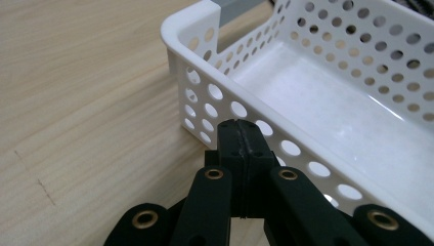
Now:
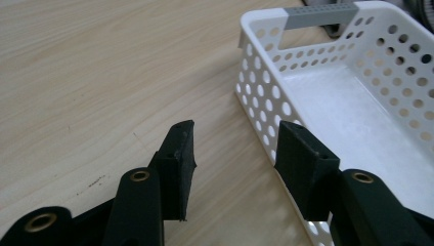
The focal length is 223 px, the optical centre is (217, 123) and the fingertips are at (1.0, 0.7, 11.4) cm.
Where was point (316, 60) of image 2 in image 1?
[255, 48]
